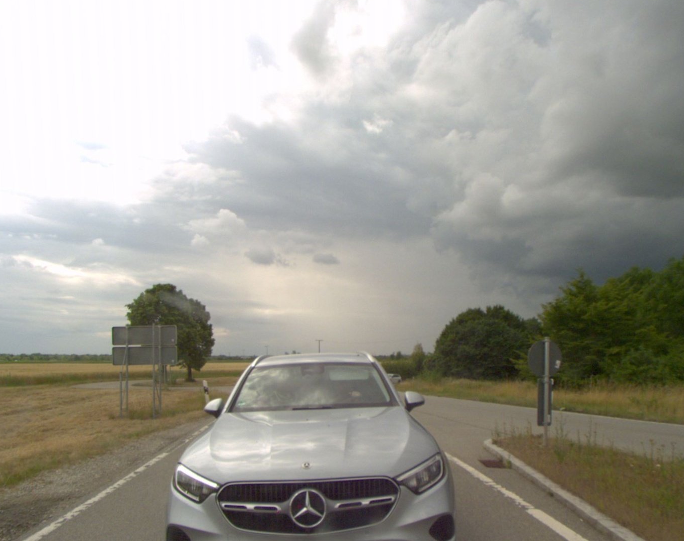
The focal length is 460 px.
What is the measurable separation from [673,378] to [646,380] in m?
1.03

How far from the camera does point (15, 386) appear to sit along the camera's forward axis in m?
31.7

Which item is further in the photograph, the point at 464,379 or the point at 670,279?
the point at 464,379

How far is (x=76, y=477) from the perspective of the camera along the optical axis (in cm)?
639

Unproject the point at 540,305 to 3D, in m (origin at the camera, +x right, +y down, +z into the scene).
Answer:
(10.87, 2.02, 25.43)

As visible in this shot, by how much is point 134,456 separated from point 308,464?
6720 mm

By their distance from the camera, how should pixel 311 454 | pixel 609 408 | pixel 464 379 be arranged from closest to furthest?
pixel 311 454
pixel 609 408
pixel 464 379

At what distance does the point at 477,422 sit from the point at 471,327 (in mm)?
31339

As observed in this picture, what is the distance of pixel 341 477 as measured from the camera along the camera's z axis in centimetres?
249

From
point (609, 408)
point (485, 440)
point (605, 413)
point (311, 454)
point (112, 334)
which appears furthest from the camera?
point (609, 408)

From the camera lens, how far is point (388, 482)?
255 centimetres

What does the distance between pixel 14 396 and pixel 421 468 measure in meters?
27.0

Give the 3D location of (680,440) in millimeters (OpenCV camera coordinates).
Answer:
(7164, 3576, 9250)

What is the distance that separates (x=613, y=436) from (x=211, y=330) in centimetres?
4120

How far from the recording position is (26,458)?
8.21 m

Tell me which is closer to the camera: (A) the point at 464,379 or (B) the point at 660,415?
(B) the point at 660,415

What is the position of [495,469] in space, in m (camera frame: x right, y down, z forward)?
(2.27, 2.92, 6.36)

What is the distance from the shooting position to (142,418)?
528 inches

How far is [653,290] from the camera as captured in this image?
2790cm

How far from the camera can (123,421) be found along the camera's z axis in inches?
528

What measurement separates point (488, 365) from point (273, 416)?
3890 centimetres

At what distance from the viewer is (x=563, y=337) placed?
82.3 ft

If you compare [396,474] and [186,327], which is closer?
[396,474]
